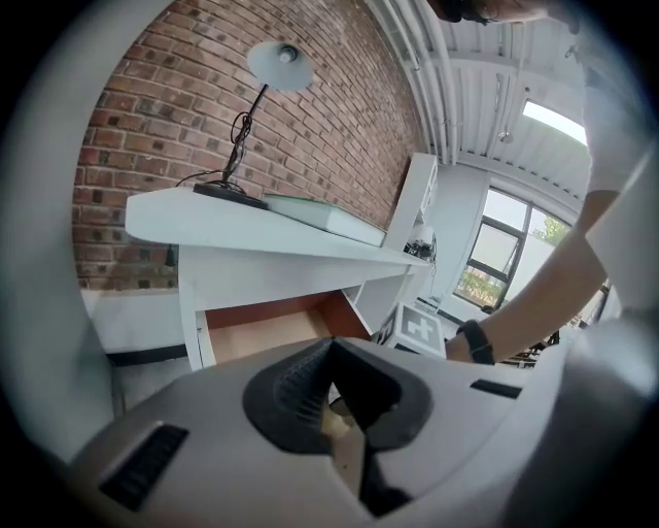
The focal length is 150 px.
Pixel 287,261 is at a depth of 15.0 cm.
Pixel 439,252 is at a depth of 236.2 cm.
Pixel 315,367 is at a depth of 8.5 cm.
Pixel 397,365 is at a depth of 6.7 cm.
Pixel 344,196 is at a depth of 100.2 cm.
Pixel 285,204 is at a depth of 25.2 cm.
